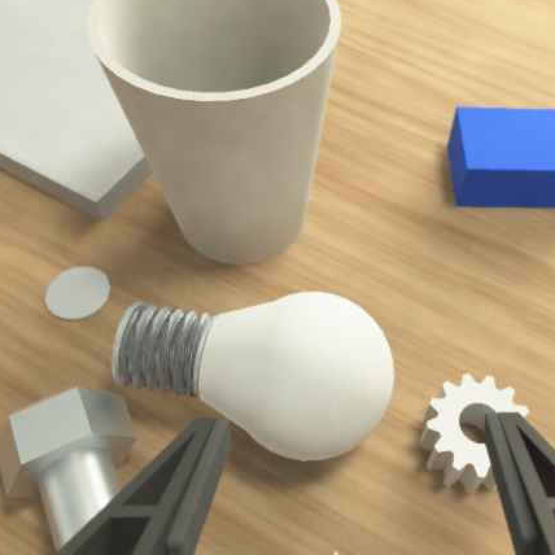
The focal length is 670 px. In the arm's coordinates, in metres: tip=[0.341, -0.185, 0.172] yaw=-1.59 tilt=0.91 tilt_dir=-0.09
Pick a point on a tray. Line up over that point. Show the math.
Tray: at (29, 65)
Where the gripper would land if lowered straight down: (340, 530)
Error right in the image ≈ -0.141 m
Error up in the image ≈ 0.194 m
Image right, in the arm's axes = (cos(yaw), sin(yaw)) = (cos(-1.59), sin(-1.59)) = (-0.019, -1.000)
Image up, in the arm's axes = (-sin(yaw), cos(yaw)) = (1.000, -0.019)
Move = error right × image right + error up × image up = -0.141 × (-0.019, -1.000) + 0.194 × (1.000, -0.019) = (0.197, 0.137) m
Target = tip + move = (0.341, -0.185) + (0.197, 0.137) = (0.538, -0.048) m
Length of the move = √(0.197² + 0.137²) = 0.240 m
Already lined up (within 0.02 m)? 0.240 ≥ 0.02, so no
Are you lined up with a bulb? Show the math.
Bulb: at (267, 368)
Where the gripper would land if lowered straight down: (340, 530)
Error right in the image ≈ -0.021 m
Error up in the image ≈ 0.031 m
Image right, in the arm's axes = (cos(yaw), sin(yaw)) = (cos(-1.59), sin(-1.59)) = (-0.019, -1.000)
Image up, in the arm's axes = (-sin(yaw), cos(yaw)) = (1.000, -0.019)
Move = error right × image right + error up × image up = -0.021 × (-0.019, -1.000) + 0.031 × (1.000, -0.019) = (0.031, 0.020) m
Target = tip + move = (0.341, -0.185) + (0.031, 0.020) = (0.372, -0.165) m
Length of the move = √(0.031² + 0.020²) = 0.037 m
Lined up (within 0.02 m)? 0.037 ≥ 0.02, so no
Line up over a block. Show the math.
Block: at (523, 158)
Where the gripper would land if lowered straight down: (340, 530)
Error right in the image ≈ 0.069 m
Error up in the image ≈ 0.130 m
Image right, in the arm's axes = (cos(yaw), sin(yaw)) = (cos(-1.59), sin(-1.59)) = (-0.019, -1.000)
Image up, in the arm's axes = (-sin(yaw), cos(yaw)) = (1.000, -0.019)
Move = error right × image right + error up × image up = 0.069 × (-0.019, -1.000) + 0.130 × (1.000, -0.019) = (0.129, -0.071) m
Target = tip + move = (0.341, -0.185) + (0.129, -0.071) = (0.470, -0.256) m
Length of the move = √(0.129² + (-0.071)²) = 0.147 m
Already lined up (within 0.02 m)? 0.147 ≥ 0.02, so no
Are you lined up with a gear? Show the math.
Gear: at (449, 437)
Where the gripper would land if lowered straight down: (340, 530)
Error right in the image ≈ 0.032 m
Error up in the image ≈ 0.023 m
Image right, in the arm's axes = (cos(yaw), sin(yaw)) = (cos(-1.59), sin(-1.59)) = (-0.019, -1.000)
Image up, in the arm's axes = (-sin(yaw), cos(yaw)) = (1.000, -0.019)
Move = error right × image right + error up × image up = 0.032 × (-0.019, -1.000) + 0.023 × (1.000, -0.019) = (0.022, -0.032) m
Target = tip + move = (0.341, -0.185) + (0.022, -0.032) = (0.363, -0.217) m
Length of the move = √(0.022² + (-0.032)²) = 0.039 m
Lined up (within 0.02 m)? 0.039 ≥ 0.02, so no
